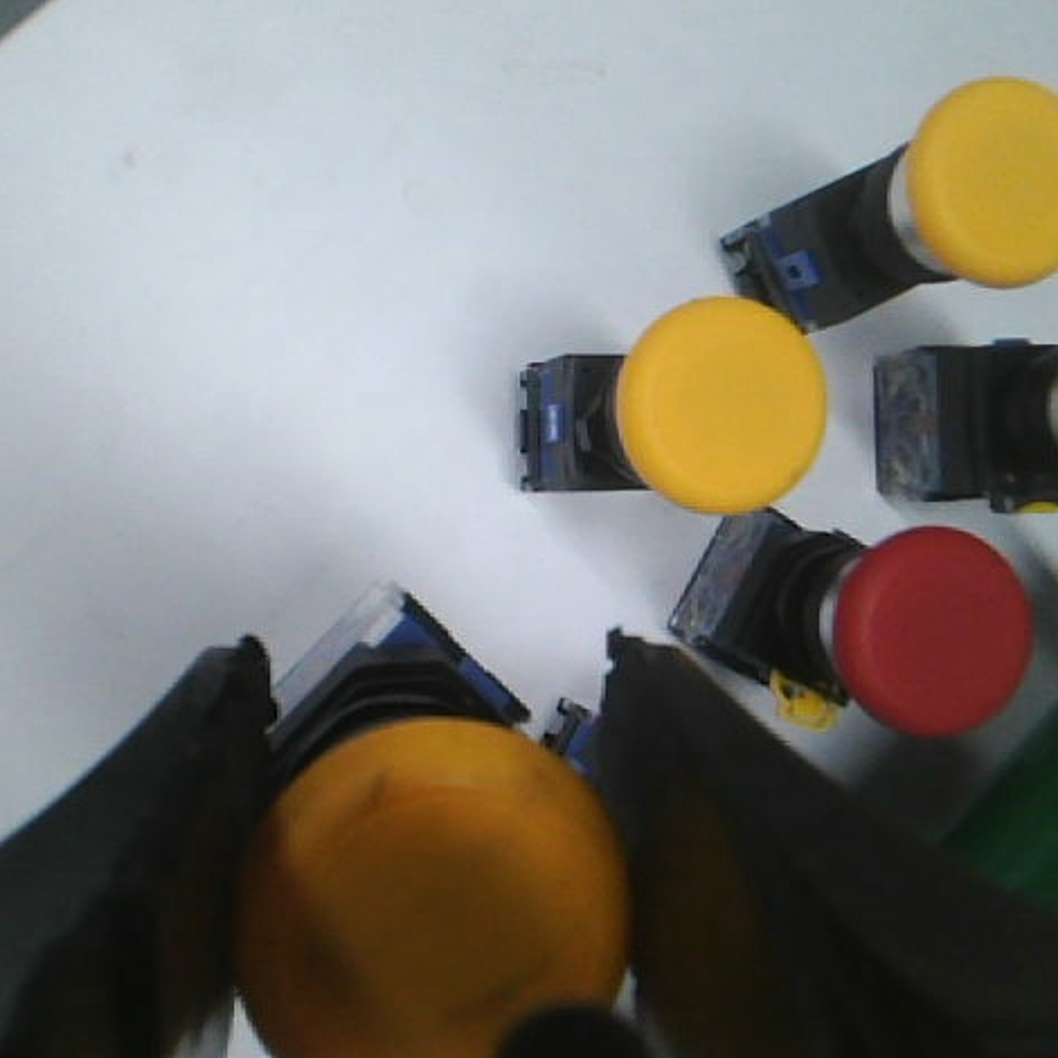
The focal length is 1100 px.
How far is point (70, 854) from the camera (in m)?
0.078
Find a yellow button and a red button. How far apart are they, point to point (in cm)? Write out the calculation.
Yellow button: at (723, 381), depth ≈ 19.0 cm
Red button: at (933, 640), depth ≈ 19.6 cm
Offset in the image plane ≈ 5.9 cm
Depth offset = 19.6 - 19.0 = 0.6 cm
Total distance = √(offset in the image plane² + depth offset²) = √(5.9² + 0.6²) = 5.9 cm
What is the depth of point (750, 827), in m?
0.083
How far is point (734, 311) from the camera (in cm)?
19.1
